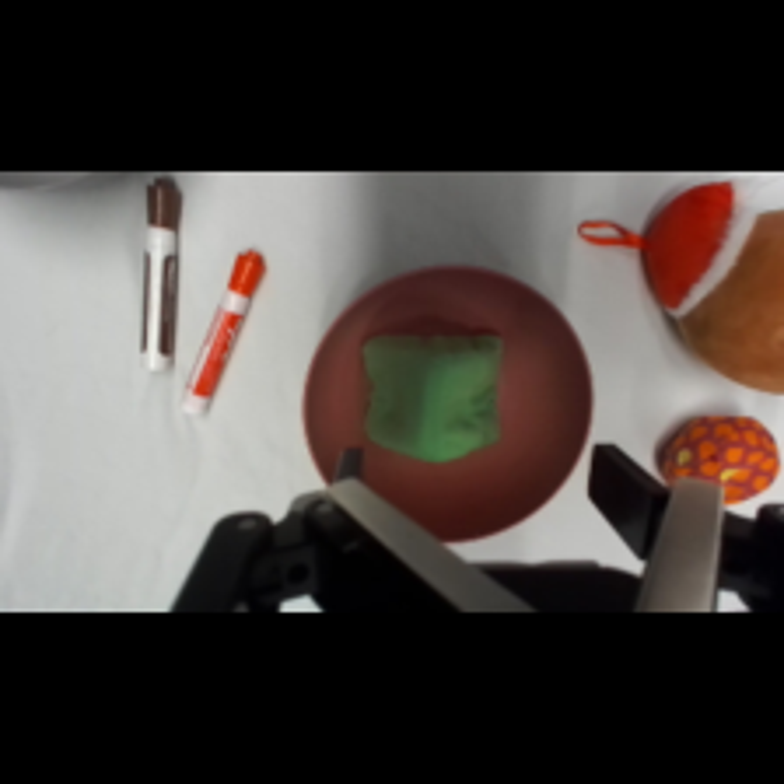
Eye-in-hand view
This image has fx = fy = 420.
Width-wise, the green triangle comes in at 86 mm.
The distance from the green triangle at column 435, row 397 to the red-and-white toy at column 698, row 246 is 178 mm.
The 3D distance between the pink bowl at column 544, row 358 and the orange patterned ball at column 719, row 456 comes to 138 mm.
